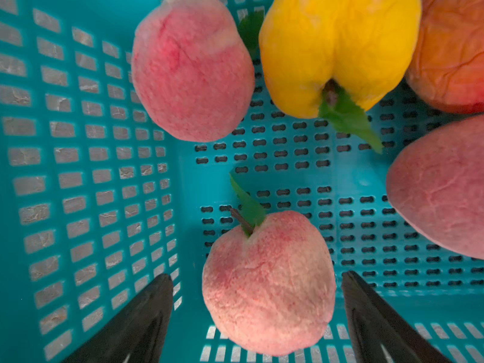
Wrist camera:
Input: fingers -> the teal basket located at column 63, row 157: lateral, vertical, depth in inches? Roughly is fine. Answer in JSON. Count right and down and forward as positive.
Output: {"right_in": -3, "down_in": -2, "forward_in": 1}
